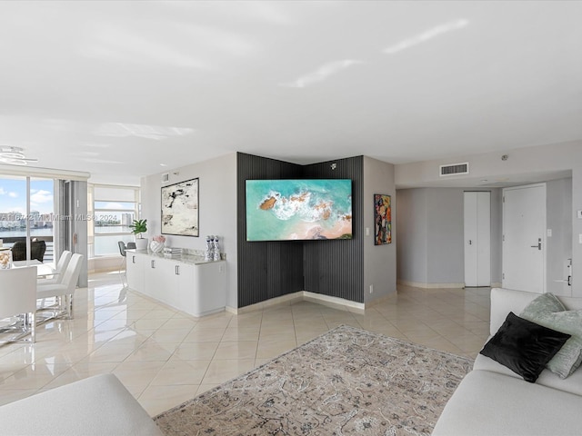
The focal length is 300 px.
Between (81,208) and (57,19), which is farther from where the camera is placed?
(81,208)

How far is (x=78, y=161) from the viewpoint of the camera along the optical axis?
4.93 meters

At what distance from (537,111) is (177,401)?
13.0 feet

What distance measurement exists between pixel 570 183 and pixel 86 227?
8918 mm

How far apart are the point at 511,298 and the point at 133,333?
4.02m

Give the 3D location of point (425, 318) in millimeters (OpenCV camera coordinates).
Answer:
(1890, 1416, 4176)

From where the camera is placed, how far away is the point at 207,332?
12.1 ft

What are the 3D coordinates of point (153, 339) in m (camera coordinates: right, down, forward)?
(-1.63, 1.43, 3.50)

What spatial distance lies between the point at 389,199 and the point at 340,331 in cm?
256

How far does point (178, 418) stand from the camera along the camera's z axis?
2.06 meters

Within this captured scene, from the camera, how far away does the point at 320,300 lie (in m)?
5.17

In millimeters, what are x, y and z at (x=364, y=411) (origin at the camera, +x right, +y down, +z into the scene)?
(525, 1393, 2127)

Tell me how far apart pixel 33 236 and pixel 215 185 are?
4.20 m

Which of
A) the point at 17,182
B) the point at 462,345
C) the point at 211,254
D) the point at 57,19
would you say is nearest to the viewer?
the point at 57,19

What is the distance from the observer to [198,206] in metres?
5.05

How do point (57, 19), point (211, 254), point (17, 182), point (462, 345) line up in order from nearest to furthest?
point (57, 19) < point (462, 345) < point (211, 254) < point (17, 182)

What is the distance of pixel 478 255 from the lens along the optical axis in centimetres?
595

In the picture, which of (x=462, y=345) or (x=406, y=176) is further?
(x=406, y=176)

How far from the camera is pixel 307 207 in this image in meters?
4.54

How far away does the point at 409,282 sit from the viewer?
243 inches

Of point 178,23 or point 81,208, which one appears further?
point 81,208

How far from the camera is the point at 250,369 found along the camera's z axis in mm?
2748

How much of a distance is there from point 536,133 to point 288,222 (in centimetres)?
325
